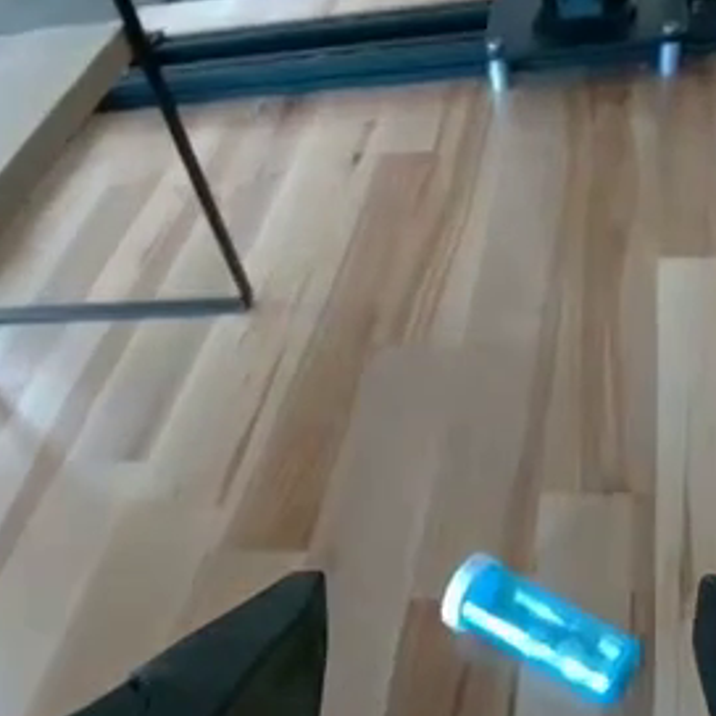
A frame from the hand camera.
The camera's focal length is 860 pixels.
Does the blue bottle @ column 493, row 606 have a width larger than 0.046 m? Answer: Nope
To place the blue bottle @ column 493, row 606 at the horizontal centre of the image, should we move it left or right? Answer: left
